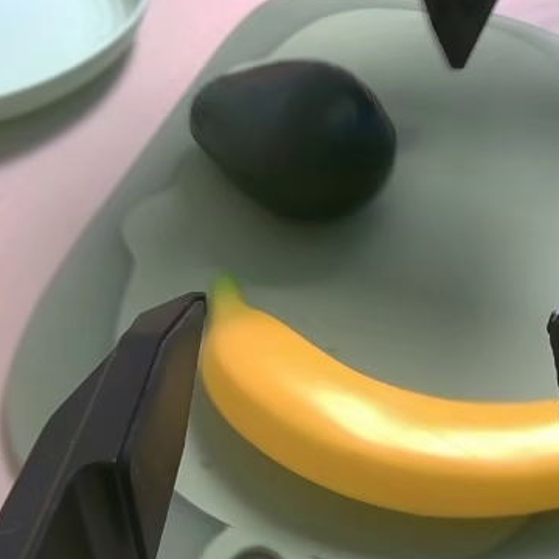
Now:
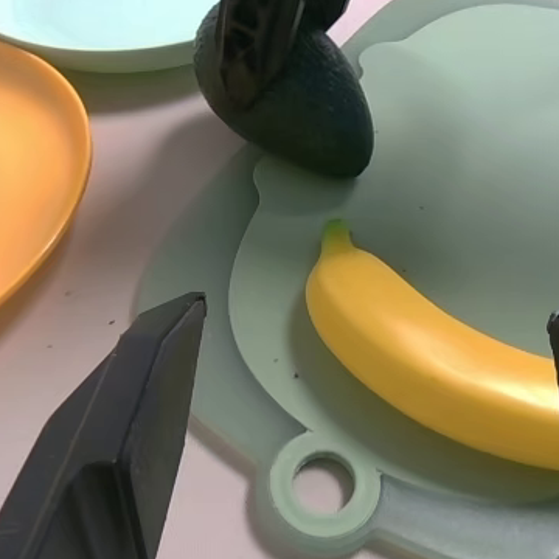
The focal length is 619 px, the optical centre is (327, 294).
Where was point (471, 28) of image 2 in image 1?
[333, 39]
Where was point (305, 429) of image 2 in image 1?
[225, 526]
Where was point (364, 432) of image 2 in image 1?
[290, 514]
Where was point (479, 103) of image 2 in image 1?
hidden
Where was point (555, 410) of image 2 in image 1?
[487, 460]
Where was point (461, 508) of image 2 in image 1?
out of view
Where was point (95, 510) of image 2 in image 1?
on the gripper
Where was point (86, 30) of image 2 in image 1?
out of view
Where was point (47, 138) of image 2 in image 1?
out of view
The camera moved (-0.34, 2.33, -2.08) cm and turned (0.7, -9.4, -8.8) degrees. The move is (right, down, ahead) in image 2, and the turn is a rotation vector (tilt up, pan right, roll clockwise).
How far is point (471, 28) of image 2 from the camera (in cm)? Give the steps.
In image 1: (333, 39)
Lens distortion: small
With the camera's turn undone = (333, 39) rotated by (-0.7, 9.4, 8.8) degrees = (474, 55)
Shift in y = 55 − 28 = 27 px
Pixels from centre = 55 − 294 = -239 px
Depth = (focal length × move down − pixels from centre × move ahead) ÷ shift = (619 × 2.33 − (-239) × (-2.08)) ÷ 27 = (1442.27 − 497.12) ÷ 27 = 945.15 ÷ 27 = 35.0 cm
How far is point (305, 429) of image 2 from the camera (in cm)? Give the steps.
In image 1: (225, 526)
Lens distortion: small
With the camera's turn undone = (225, 526) rotated by (-0.7, 9.4, 8.8) degrees = (293, 520)
Shift in y = 520 − 429 = 91 px
Pixels from centre = 520 − 294 = 226 px
Depth = (focal length × move down − pixels from centre × move ahead) ÷ shift = (619 × 2.33 − 226 × (-2.08)) ÷ 91 = (1442.27 − (-470.08)) ÷ 91 = 1912.35 ÷ 91 = 21.0 cm
